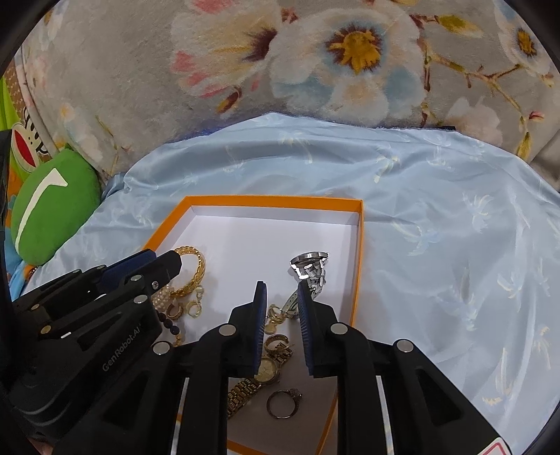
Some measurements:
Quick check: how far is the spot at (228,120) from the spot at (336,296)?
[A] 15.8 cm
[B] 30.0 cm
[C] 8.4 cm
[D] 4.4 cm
B

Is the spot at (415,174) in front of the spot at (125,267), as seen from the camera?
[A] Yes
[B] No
B

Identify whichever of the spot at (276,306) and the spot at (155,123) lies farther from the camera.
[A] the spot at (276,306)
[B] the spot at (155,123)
B

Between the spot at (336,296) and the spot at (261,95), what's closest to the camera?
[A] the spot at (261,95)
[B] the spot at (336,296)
B

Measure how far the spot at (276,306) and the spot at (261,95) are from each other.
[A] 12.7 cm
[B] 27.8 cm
B

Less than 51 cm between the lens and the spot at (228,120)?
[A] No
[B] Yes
B

